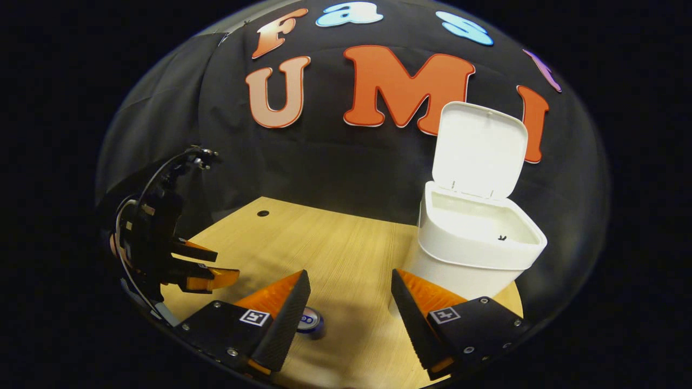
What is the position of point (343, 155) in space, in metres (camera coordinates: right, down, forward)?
(-0.014, -0.155, 0.526)

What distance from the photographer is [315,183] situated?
0.626 m

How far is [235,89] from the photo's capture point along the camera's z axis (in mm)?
456

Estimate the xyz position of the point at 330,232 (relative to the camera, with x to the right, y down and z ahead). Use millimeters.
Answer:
(-57, 123, 557)

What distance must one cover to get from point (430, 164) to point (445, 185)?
0.594 feet

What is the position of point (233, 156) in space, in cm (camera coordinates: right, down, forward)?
(-51.3, -21.9, 63.8)

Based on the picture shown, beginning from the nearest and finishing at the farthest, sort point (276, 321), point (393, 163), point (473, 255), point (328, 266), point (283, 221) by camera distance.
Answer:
point (276, 321)
point (473, 255)
point (328, 266)
point (393, 163)
point (283, 221)

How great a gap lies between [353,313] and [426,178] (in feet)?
1.481

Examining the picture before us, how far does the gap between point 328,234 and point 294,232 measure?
0.113m

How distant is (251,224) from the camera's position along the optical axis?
55.9 cm

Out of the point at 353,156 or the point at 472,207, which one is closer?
the point at 472,207

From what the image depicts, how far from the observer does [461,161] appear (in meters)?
0.266

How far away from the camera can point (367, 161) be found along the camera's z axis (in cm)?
51.6

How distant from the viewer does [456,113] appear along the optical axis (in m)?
0.224

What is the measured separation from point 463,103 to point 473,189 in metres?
0.188

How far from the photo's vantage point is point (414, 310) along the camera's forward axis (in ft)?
0.256

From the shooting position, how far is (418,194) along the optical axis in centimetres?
52.9

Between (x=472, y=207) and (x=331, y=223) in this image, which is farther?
(x=331, y=223)

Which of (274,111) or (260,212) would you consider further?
(260,212)

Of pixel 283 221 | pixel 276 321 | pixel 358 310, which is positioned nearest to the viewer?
pixel 276 321

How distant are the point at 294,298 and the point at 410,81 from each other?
1.721 ft

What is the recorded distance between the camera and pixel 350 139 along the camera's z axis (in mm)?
487

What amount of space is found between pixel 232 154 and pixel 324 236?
0.584 meters
